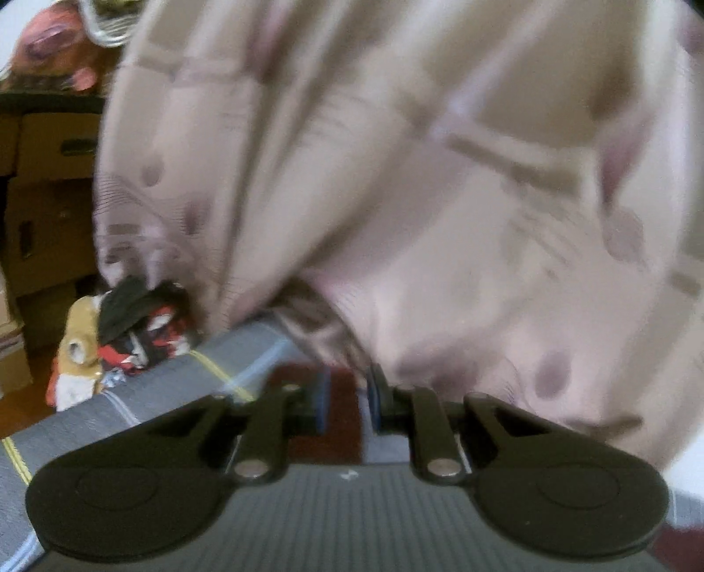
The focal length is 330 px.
| point x=499, y=218 depth from viewpoint | 0.322 m |
| point x=307, y=96 depth from viewpoint | 0.323 m |
| point x=304, y=291 depth from viewpoint | 0.423 m |
| point x=540, y=341 depth from viewpoint | 0.412 m |
| point x=471, y=247 depth from viewpoint | 0.336 m |
| point x=115, y=152 depth from viewpoint | 0.475 m |
| point x=118, y=261 depth value | 0.632 m |
